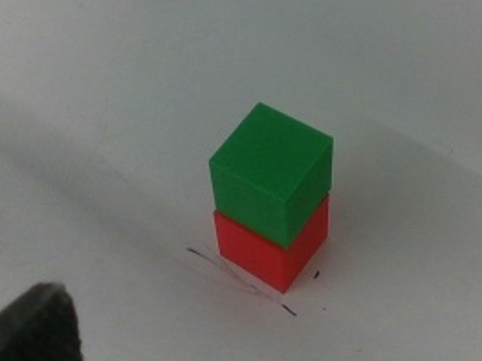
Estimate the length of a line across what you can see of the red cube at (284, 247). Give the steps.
Actual size ≈ 6.5 cm
Endpoints: (220, 256), (323, 242)
Size in the image = √((323 − 220)² + (256 − 242)²) = 104 px
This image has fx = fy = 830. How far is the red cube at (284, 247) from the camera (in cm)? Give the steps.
Depth = focal length × actual size / size in the image = 830 × 6.5 / 104 = 51.9 cm
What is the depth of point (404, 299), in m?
0.509
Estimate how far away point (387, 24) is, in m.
0.634
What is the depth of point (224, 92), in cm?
59.7
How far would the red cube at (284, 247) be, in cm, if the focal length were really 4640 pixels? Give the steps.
Depth = focal length × actual size / size in the image = 4640 × 6.5 / 104 = 290.0 cm
